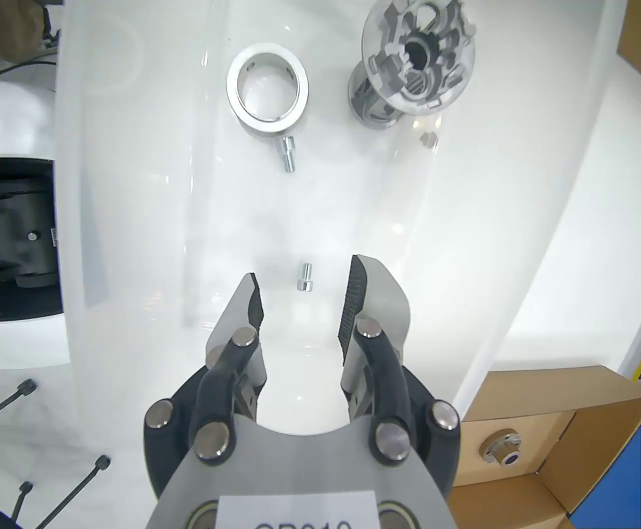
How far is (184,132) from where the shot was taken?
0.525 ft

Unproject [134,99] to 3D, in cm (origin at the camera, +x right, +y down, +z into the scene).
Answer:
(-12.0, -10.8, 15.0)

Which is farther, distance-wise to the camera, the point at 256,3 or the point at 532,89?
the point at 532,89

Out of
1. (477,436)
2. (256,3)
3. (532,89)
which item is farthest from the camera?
(477,436)

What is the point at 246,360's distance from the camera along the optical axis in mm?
77

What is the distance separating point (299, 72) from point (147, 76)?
3.91 inches

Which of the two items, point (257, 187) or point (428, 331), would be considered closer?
point (257, 187)

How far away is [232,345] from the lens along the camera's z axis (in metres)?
0.081

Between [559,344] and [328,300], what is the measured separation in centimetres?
27.0

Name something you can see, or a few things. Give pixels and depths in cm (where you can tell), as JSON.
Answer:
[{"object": "grey toothed hub", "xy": [413, 60], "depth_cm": 10.9}, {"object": "small silver pin", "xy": [304, 278], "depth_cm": 20.0}, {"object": "silver metal ring", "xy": [266, 90]}]

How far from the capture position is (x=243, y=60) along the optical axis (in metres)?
0.140

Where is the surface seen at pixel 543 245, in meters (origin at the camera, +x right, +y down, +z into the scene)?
(0.215, -0.015, 0.214)

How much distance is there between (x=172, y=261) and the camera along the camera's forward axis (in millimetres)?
185

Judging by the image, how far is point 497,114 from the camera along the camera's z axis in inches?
6.97

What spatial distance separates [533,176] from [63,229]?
38.0 cm

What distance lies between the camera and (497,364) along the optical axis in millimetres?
249

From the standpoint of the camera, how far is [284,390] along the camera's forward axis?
0.234 metres

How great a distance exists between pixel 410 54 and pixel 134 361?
29.5 cm
